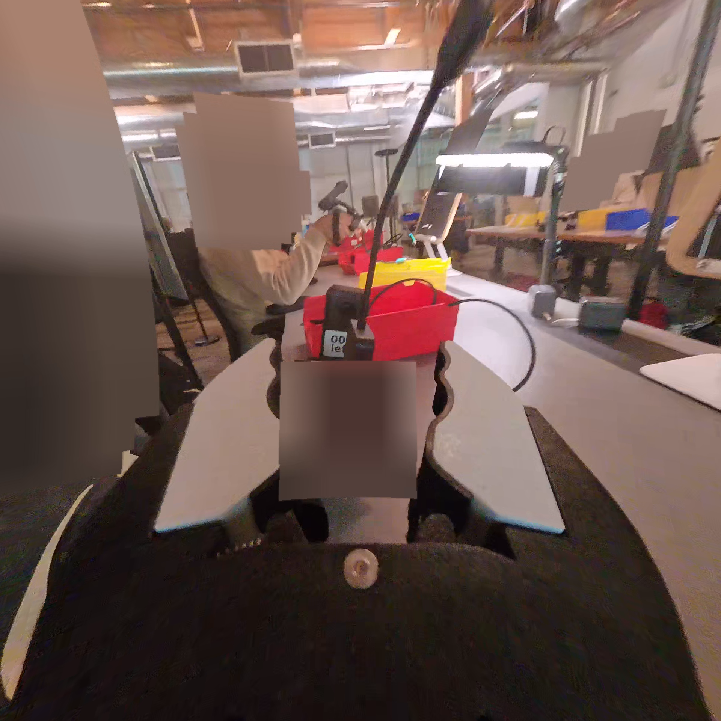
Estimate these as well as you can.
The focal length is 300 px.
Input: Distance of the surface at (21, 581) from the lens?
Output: 7.5in
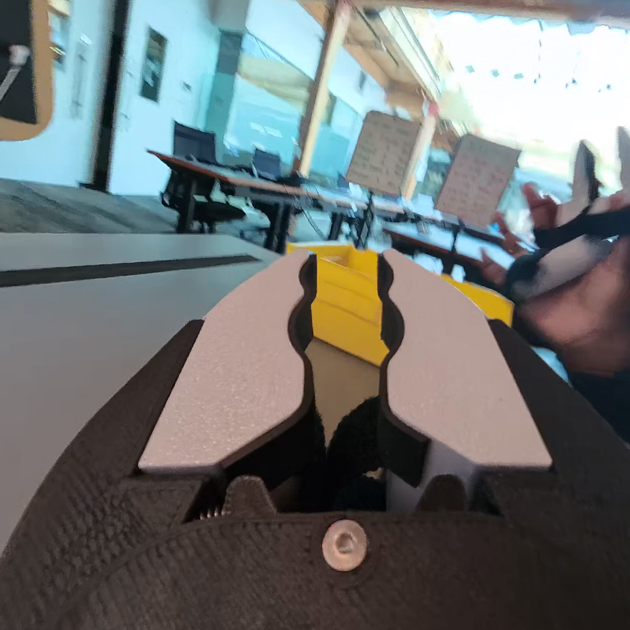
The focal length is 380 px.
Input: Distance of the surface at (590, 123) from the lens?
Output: 160.2in
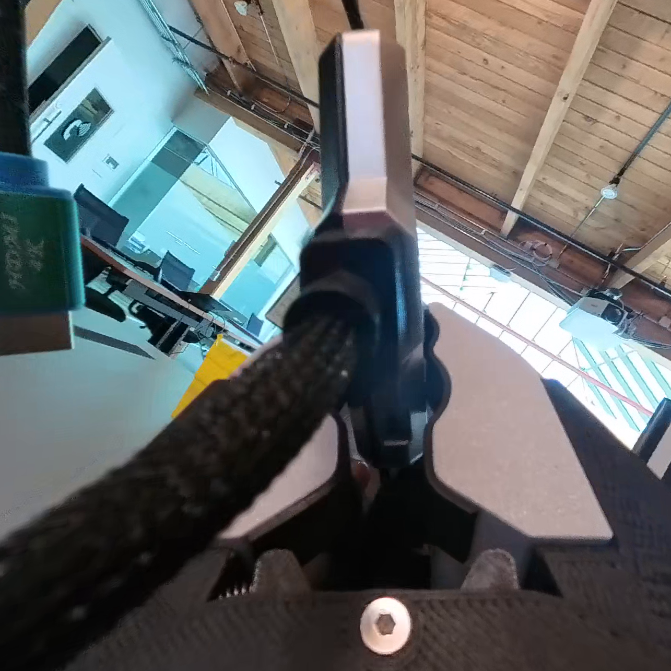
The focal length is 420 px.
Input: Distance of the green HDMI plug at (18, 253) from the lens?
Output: 4.5in
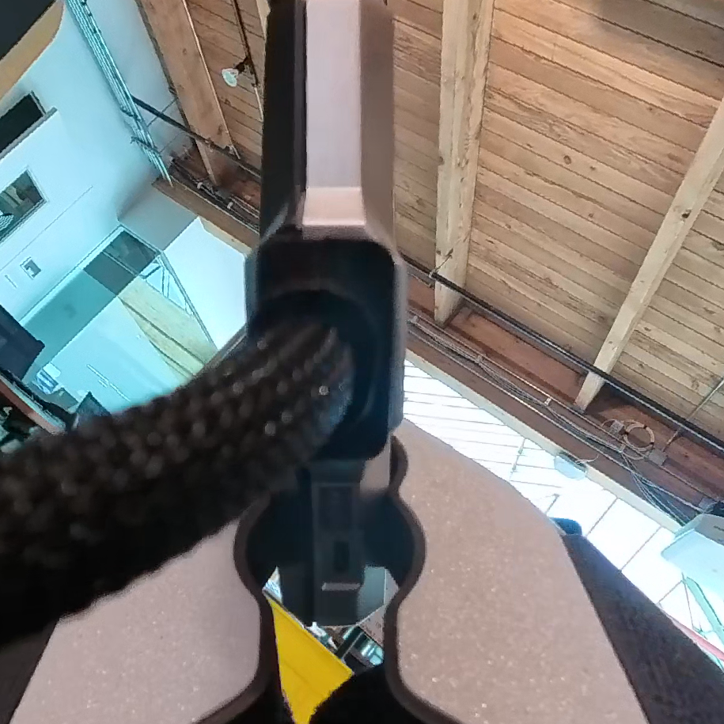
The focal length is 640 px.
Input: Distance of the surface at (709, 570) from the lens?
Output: 147.9in
